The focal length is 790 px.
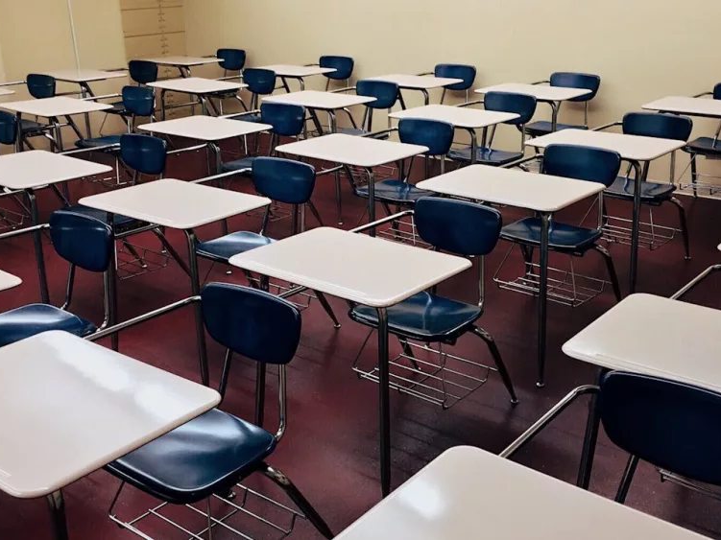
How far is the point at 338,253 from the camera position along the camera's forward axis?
116 inches

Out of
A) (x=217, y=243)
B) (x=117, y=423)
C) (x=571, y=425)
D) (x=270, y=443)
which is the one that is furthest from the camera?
(x=217, y=243)

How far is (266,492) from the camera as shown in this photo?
2.84 m

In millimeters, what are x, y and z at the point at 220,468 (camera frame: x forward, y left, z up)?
(2141, 378, -536)

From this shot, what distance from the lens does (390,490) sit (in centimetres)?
280

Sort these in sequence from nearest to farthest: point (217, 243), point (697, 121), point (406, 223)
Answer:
point (217, 243)
point (406, 223)
point (697, 121)

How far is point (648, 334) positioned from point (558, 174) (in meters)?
2.32

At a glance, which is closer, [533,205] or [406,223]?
[533,205]

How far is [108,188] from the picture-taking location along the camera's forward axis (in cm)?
676

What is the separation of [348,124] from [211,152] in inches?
118

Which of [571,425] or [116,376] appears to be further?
[571,425]

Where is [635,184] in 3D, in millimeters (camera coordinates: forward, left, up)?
(4230, -1464, 456)

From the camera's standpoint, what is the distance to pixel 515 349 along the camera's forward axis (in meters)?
3.92

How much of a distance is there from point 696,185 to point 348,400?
3863mm

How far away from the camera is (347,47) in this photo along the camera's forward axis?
8.41m

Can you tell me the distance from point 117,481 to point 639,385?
193 cm

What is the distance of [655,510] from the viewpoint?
2726 millimetres

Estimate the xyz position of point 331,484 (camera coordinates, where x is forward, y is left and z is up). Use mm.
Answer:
(2887, 105, -783)

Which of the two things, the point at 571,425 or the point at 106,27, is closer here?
the point at 571,425

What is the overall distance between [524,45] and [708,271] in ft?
15.3

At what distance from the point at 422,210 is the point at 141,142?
220 cm

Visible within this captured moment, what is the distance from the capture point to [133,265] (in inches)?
202

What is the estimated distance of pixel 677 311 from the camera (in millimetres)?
2408
